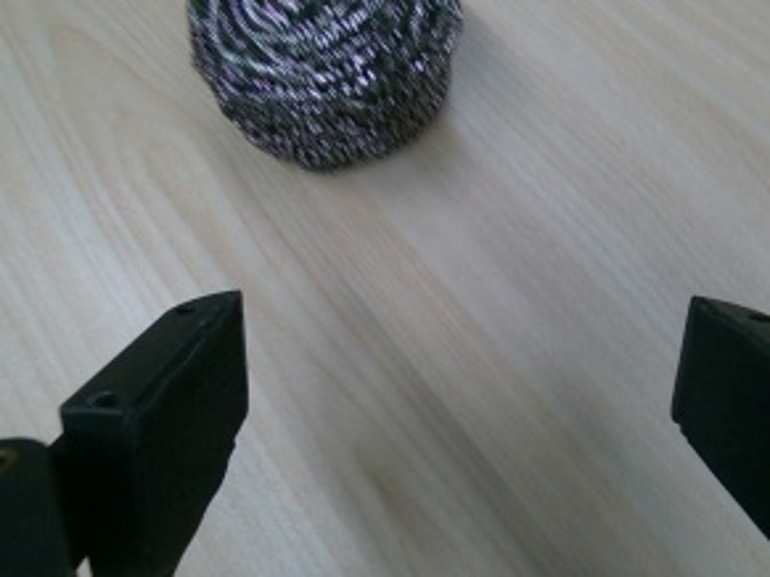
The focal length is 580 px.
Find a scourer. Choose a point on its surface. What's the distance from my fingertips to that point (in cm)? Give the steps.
Where the fingertips would meet: at (448, 324), depth ≈ 11.2 cm
Scourer: at (324, 54), depth ≈ 11.2 cm
Ahead = object depth − fingertip depth = 11.2 − 11.2 = 0.0 cm
Right of the fingertips ≈ -2.4 cm
Down from the fingertips ≈ -5.3 cm
Distance = √(ahead² + right² + down²) = √(0.0² + (-2.4)² + (-5.3)²) = 5.8 cm
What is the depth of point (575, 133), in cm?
14.3
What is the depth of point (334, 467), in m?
0.13
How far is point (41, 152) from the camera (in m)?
0.16
